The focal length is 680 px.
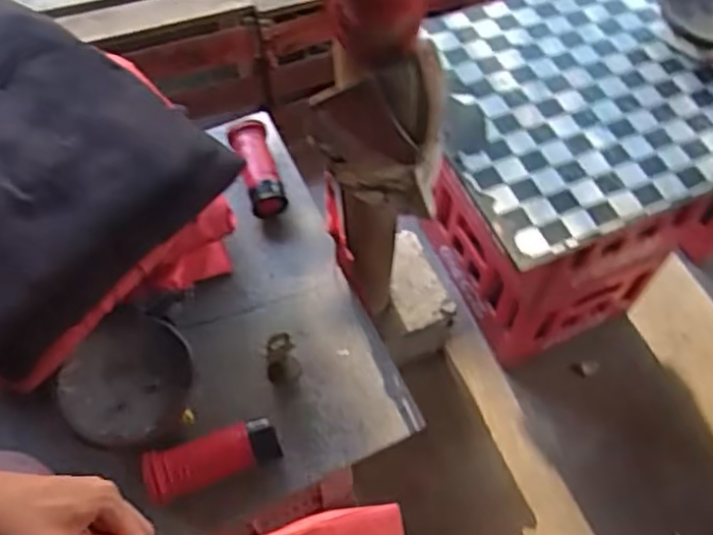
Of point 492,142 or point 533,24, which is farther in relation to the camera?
point 533,24

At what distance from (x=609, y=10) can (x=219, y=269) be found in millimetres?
789

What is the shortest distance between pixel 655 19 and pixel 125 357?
3.176 feet

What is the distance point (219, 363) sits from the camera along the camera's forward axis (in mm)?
947

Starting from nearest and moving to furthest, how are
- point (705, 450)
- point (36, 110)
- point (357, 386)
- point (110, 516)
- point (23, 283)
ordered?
point (110, 516) < point (23, 283) < point (36, 110) < point (357, 386) < point (705, 450)

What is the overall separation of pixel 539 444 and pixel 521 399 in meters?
0.088

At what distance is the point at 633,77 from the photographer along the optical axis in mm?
1048

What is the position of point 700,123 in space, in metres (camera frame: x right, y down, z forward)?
(0.519, -0.217, 0.993)

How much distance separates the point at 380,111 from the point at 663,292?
1.037 metres

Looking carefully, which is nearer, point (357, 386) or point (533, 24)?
point (357, 386)

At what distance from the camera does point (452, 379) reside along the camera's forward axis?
132.7cm

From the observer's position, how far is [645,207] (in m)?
0.913

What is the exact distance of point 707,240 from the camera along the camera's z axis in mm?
1453

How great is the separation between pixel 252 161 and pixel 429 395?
1.840 ft

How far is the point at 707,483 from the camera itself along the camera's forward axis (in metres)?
1.252

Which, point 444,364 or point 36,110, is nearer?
point 36,110

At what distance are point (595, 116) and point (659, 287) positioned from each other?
60.6 centimetres

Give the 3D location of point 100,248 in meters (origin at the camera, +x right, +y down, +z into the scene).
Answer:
(-0.254, -0.020, 0.697)

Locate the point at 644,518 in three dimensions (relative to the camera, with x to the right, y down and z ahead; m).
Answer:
(0.523, 0.454, 1.247)

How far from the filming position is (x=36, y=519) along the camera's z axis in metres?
0.420

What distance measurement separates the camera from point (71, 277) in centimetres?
68.9

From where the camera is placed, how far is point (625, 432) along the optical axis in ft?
4.340

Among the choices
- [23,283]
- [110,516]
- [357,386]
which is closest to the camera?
[110,516]
